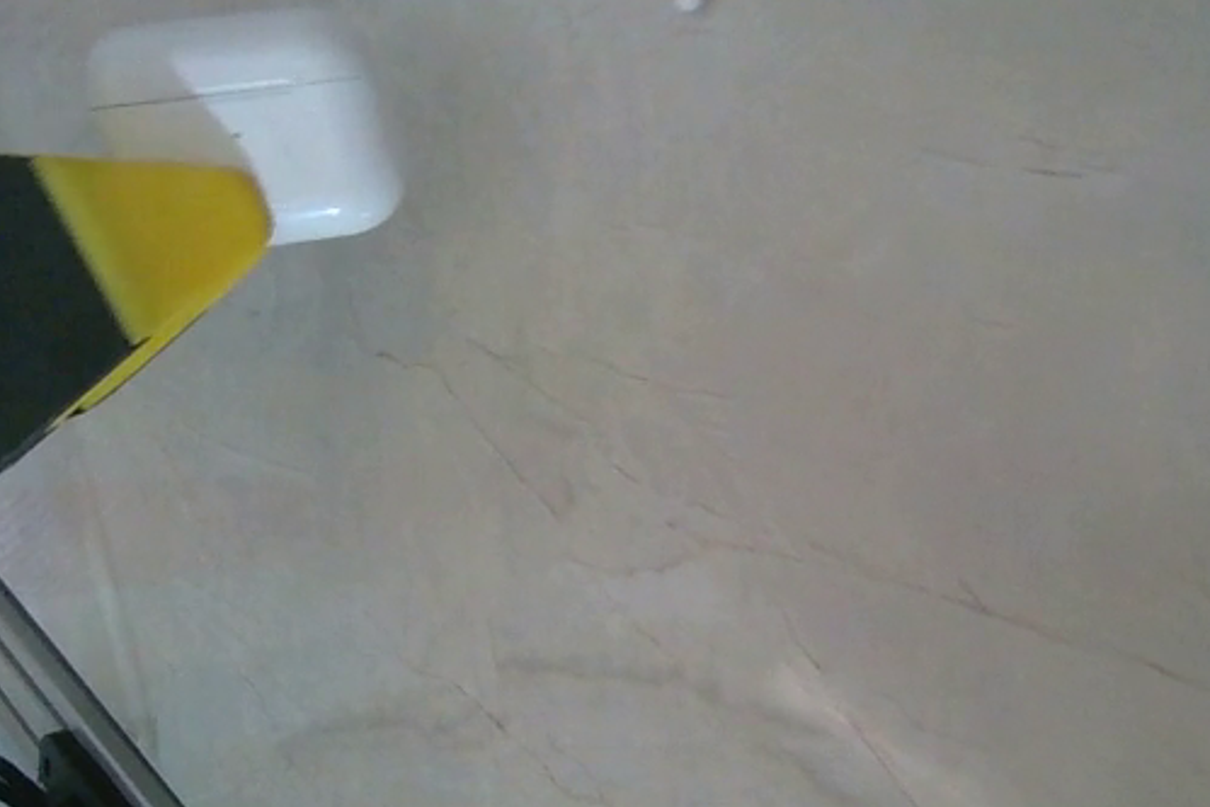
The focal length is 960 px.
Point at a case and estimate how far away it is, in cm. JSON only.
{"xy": [248, 119], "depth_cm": 18.8}
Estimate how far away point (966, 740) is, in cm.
19.0
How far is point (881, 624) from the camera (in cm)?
19.7
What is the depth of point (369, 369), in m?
0.285
